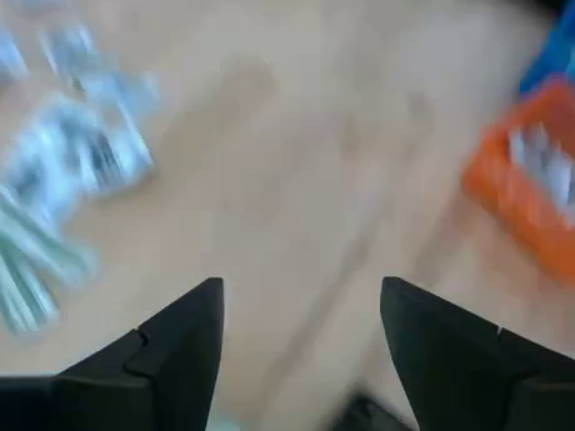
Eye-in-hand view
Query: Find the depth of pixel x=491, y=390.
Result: 0.064 m
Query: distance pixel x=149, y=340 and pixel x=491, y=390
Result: 0.056 m
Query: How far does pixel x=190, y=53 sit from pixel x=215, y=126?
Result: 0.082 m
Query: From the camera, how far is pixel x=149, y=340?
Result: 0.068 m
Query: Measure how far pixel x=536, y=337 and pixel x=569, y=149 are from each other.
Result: 0.175 m
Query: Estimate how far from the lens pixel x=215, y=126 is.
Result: 0.346 m
